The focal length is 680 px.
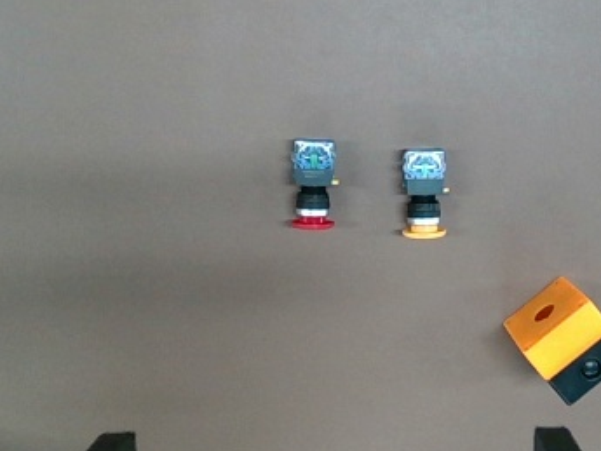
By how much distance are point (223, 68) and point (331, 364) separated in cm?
28.5

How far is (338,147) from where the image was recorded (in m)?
0.591

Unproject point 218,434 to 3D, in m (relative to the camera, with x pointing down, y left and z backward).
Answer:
(0.196, 0.075, -0.655)

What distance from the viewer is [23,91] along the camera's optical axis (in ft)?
1.962

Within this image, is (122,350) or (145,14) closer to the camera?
(145,14)

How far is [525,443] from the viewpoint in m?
0.640

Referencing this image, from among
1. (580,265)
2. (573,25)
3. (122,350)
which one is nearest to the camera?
(573,25)

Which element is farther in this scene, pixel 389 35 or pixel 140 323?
pixel 140 323

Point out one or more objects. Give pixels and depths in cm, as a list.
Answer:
- orange box (567,336): 53.7 cm
- yellow-capped button (424,192): 56.7 cm
- red-capped button (310,185): 57.3 cm

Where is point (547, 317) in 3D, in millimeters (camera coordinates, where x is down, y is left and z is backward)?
(80, -212, -562)

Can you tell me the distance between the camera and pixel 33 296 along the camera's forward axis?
0.636 meters

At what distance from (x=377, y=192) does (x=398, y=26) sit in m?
0.145

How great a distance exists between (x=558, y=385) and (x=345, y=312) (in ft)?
0.644

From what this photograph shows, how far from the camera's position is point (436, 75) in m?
0.573

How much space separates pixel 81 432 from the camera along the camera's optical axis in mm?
662

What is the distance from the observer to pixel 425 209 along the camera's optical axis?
571mm

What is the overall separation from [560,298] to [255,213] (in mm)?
279

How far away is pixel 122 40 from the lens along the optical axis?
58.4 centimetres
